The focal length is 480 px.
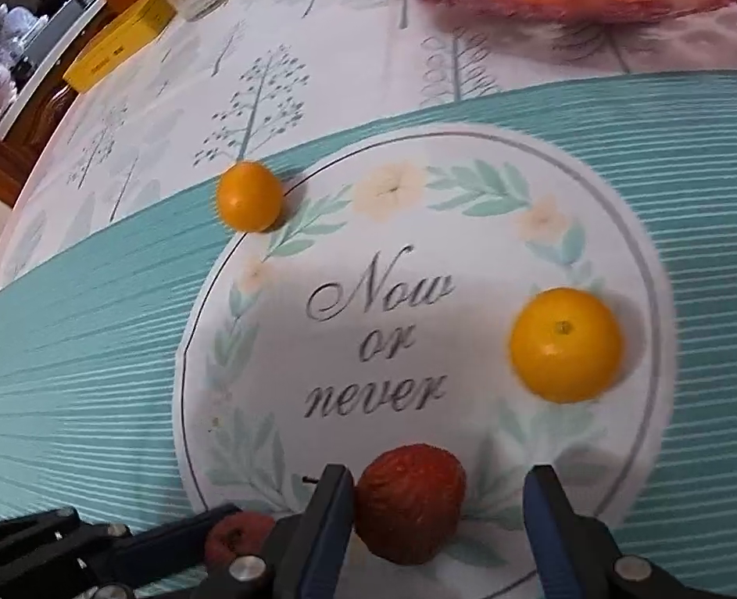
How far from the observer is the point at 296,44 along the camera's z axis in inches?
12.13

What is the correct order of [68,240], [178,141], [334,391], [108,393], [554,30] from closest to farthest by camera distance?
[334,391], [554,30], [108,393], [178,141], [68,240]

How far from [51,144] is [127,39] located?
0.17 metres

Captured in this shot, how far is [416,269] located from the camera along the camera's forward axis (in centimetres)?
17.6

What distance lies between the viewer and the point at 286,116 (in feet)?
0.86

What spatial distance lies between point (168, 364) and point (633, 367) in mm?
198

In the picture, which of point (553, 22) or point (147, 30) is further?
point (147, 30)

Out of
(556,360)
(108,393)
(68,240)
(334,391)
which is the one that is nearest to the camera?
(556,360)

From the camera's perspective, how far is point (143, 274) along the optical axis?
0.849 ft

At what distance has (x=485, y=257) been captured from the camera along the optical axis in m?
0.17

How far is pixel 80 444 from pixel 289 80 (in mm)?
252

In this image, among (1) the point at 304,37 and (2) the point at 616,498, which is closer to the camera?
(2) the point at 616,498

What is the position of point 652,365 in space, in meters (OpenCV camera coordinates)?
(0.084, 0.018, 0.124)

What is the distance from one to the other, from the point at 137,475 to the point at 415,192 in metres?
0.18

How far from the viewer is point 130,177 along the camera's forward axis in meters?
0.33

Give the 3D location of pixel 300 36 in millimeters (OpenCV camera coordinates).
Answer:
(-56, -194, 312)

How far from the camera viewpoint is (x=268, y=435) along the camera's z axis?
0.17 m

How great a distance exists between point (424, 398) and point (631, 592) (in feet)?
0.32

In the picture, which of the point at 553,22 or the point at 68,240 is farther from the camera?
the point at 68,240

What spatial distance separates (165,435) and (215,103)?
0.24m

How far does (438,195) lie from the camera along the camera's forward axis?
18.7 centimetres

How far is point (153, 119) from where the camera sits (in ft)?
1.19

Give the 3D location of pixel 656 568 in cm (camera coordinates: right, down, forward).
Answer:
(5.0, 4.7, 6.3)
